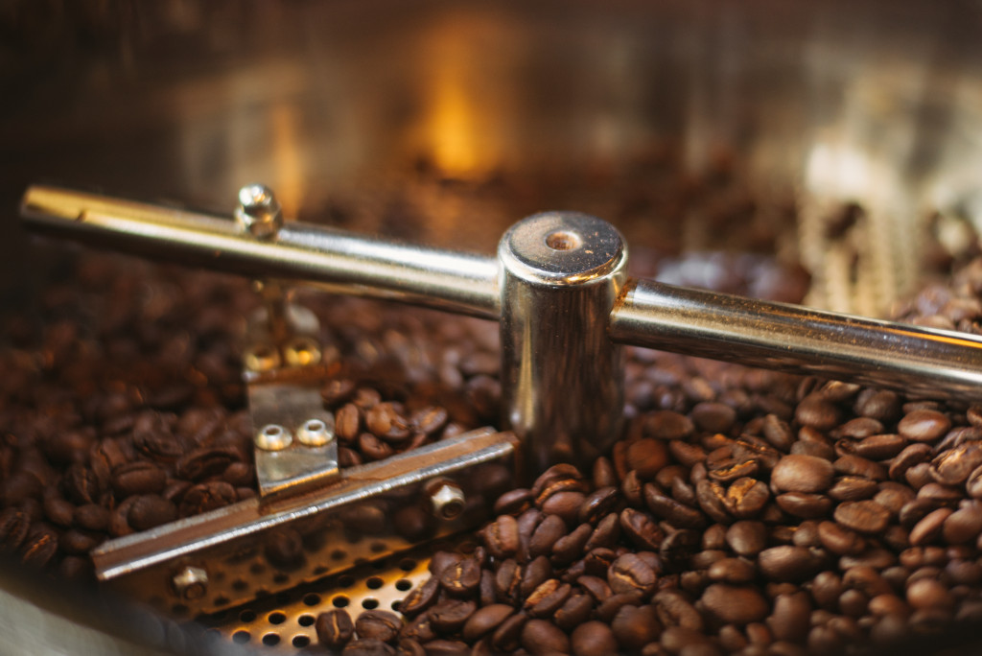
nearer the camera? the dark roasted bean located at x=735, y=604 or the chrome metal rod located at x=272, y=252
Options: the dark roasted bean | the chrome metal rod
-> the dark roasted bean
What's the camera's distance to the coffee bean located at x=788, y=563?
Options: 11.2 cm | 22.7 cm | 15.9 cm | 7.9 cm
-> 22.7 cm
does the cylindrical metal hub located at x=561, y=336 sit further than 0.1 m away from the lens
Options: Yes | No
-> Yes
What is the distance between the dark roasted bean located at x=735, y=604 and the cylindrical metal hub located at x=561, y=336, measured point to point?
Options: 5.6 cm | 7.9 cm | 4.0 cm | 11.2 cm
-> 5.6 cm
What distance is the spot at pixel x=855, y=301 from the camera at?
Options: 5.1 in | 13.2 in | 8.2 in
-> 13.2 in
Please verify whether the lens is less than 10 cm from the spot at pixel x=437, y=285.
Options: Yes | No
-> No
